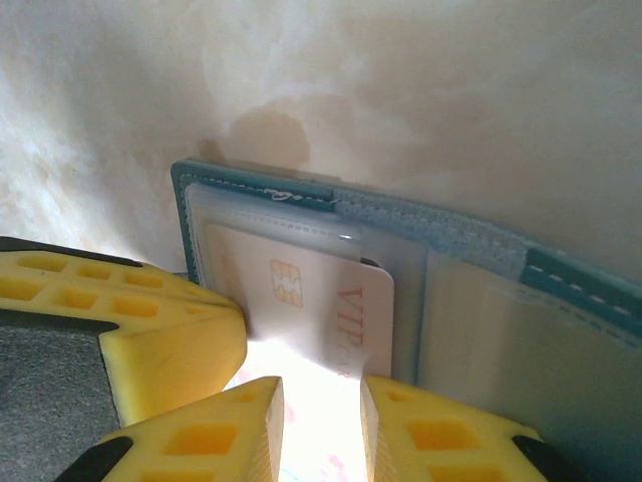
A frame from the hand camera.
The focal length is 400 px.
### Distance of point (x=56, y=82) from the lens? Answer in a sentence.
The distance between the lens and point (x=56, y=82) is 146 mm.

### Distance of point (x=228, y=185) from the lens? Answer in a sentence.
The distance between the lens and point (x=228, y=185) is 103 mm.

### Distance of point (x=577, y=261) from the lens? Answer in a sentence.
The distance between the lens and point (x=577, y=261) is 64 mm.

### Distance of point (x=594, y=428) from the lens? Answer in a sentence.
The distance between the lens and point (x=594, y=428) is 68 mm.

### Distance of point (x=303, y=31) from the lens? Answer in a sentence.
The distance between the lens and point (x=303, y=31) is 77 mm.

### Distance of point (x=59, y=267) from the lens? Answer in a sentence.
The distance between the lens and point (x=59, y=267) is 103 mm.

### how far away is point (x=99, y=350) from the camera in this shot
Answer in a sentence.
The range from the camera to point (x=99, y=350) is 75 mm.

